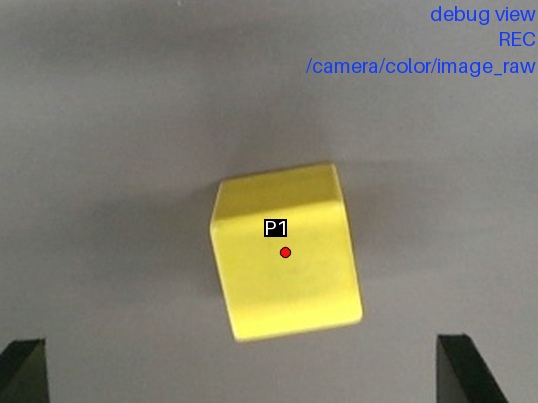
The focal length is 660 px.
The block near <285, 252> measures 51 millimeters across.
